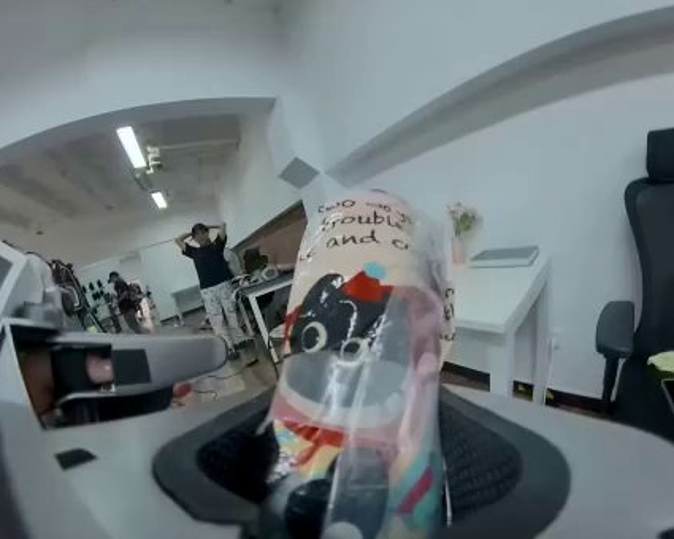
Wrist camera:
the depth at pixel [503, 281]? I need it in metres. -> about 0.65 m
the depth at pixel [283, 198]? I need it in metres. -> about 2.42 m
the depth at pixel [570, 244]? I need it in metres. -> about 0.65 m
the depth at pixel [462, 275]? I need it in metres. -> about 0.84 m
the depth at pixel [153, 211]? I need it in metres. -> about 4.81 m
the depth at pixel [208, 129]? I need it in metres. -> about 2.91 m
